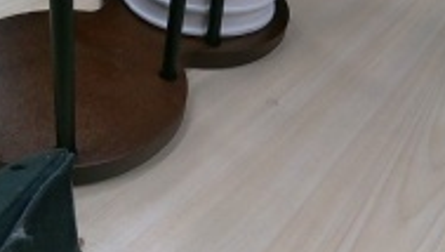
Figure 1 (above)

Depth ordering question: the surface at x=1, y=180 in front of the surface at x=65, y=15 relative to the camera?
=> yes
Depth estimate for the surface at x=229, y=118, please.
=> 0.240 metres
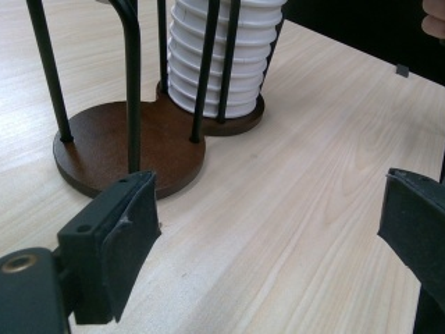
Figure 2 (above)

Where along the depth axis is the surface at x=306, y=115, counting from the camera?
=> 0.327 metres
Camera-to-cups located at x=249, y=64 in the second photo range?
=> 0.244 metres
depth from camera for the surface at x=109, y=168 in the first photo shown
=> 0.196 metres
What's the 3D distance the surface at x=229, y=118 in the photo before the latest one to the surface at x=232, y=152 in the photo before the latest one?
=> 0.021 metres
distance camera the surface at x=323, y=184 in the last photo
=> 0.250 metres
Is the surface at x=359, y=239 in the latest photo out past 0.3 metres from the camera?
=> no
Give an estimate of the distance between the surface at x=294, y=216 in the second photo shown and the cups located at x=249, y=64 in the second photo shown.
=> 0.126 metres
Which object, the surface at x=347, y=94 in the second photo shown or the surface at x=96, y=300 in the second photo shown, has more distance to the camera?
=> the surface at x=347, y=94 in the second photo shown
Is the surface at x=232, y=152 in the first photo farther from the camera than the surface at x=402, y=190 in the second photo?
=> yes
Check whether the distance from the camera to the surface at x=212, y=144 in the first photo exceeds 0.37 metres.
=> no
